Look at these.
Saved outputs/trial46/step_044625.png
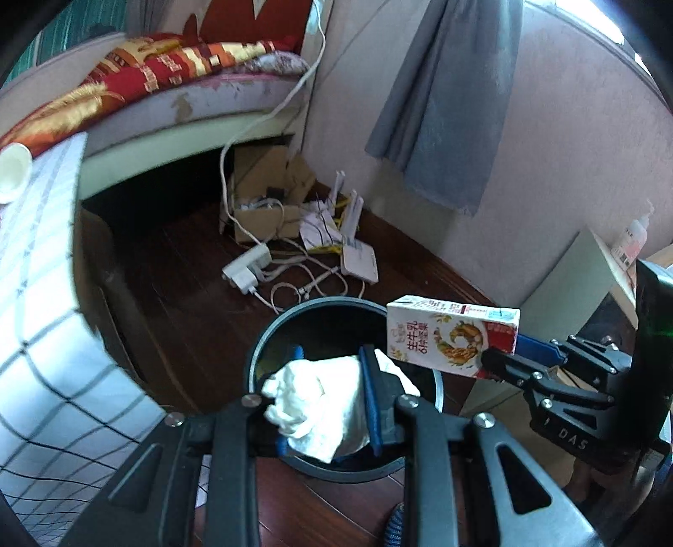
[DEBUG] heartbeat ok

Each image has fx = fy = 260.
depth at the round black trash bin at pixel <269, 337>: 298 mm.
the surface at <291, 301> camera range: 637 mm.
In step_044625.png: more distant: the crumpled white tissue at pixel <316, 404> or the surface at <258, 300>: The surface at <258, 300>.
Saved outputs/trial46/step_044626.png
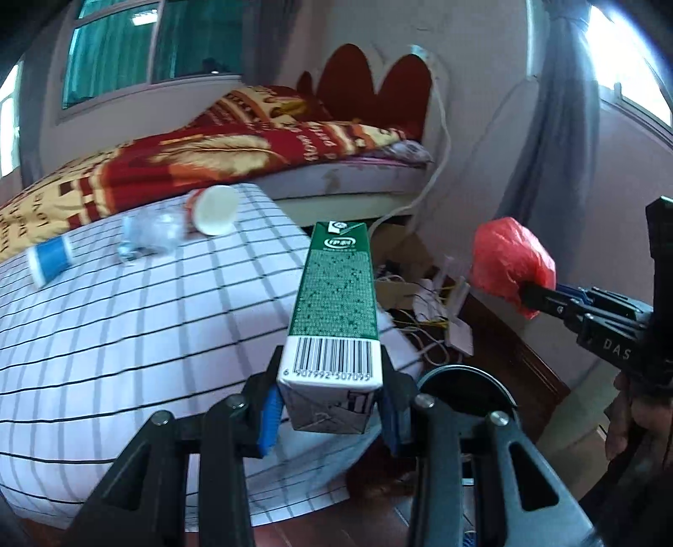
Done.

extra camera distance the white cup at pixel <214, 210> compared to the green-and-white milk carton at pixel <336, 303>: 201 mm.
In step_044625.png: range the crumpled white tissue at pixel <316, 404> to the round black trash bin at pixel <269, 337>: 228 mm.
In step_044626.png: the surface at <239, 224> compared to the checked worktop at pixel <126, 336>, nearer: The checked worktop at pixel <126, 336>.
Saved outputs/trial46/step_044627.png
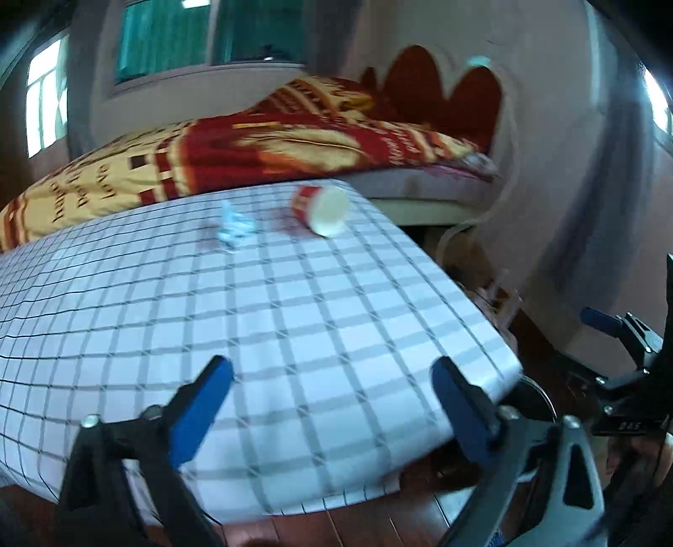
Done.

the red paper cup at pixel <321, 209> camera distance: 337 mm.
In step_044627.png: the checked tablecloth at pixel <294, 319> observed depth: 242 mm.
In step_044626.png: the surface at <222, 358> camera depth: 182 mm.
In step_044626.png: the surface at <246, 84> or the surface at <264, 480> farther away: The surface at <246, 84>.
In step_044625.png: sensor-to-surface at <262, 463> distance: 384 mm.
